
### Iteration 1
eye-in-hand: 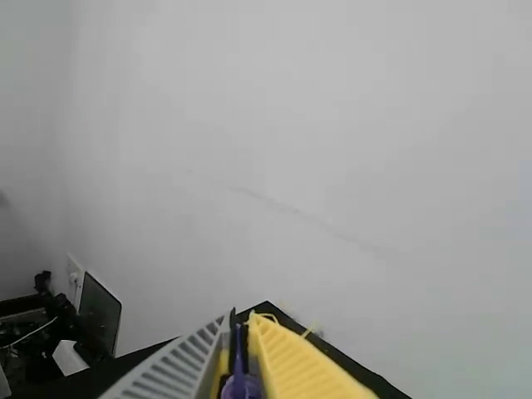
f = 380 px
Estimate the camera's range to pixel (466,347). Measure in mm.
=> 288
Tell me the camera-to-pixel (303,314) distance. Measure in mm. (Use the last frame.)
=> 382

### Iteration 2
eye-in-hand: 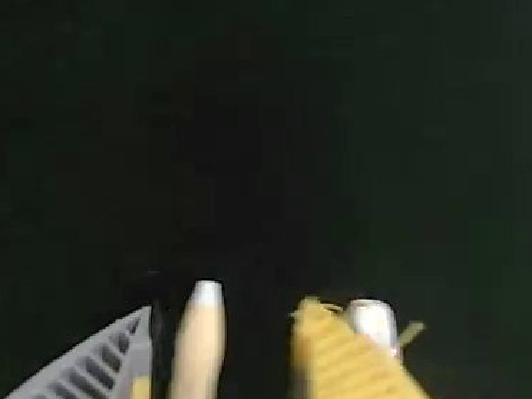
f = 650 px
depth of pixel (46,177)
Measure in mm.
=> 157
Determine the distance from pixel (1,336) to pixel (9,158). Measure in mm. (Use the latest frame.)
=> 43

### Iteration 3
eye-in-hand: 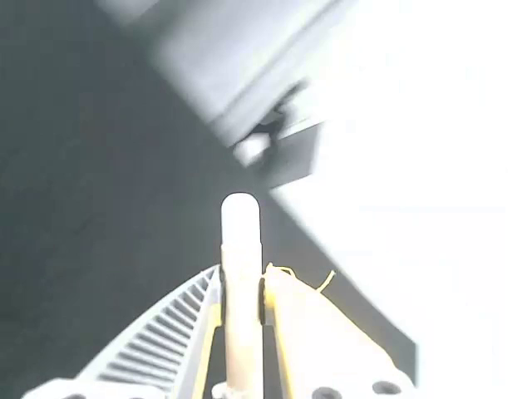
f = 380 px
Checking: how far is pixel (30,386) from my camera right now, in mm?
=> 229

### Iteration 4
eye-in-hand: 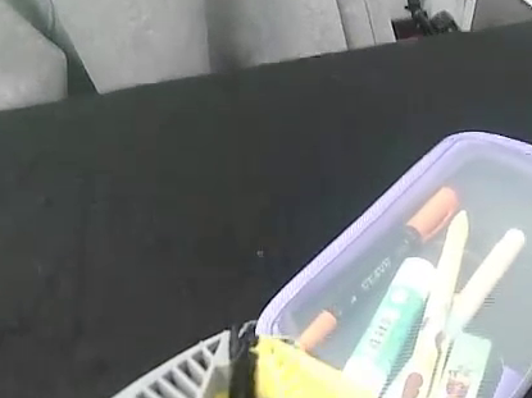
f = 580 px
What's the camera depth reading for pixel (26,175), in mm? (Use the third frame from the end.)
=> 154
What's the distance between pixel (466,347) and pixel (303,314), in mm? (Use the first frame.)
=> 147
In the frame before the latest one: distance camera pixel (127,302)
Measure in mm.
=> 286
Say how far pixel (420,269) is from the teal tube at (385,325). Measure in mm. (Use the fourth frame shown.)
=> 41
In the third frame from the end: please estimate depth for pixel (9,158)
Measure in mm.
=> 151
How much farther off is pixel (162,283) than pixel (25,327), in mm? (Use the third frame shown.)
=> 78
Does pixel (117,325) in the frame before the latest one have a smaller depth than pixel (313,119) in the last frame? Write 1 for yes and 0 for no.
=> 1
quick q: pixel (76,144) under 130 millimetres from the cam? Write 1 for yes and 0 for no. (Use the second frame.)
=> 0
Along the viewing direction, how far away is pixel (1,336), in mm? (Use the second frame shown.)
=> 154
